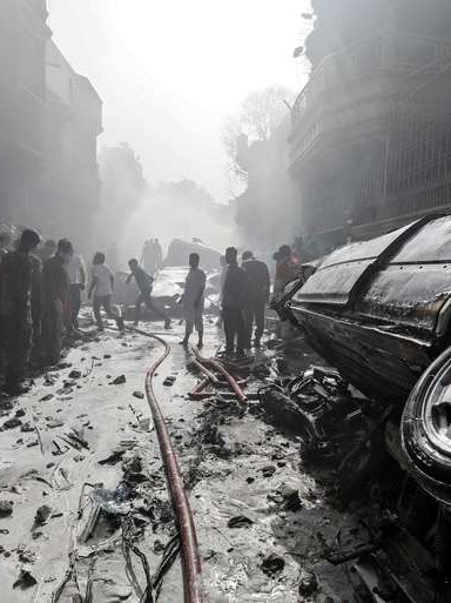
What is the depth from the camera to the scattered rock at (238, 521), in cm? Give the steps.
Opposite edges: (227, 526), (253, 521)
Physical span across the view ≈ 16.7 cm
Apparent span = √((253 - 227)² + (526 - 521)²) = 26 px
Focal length ≈ 430 px
Depth = focal length × physical span / apparent span = 430 × 16.7 / 26 = 276.2 cm
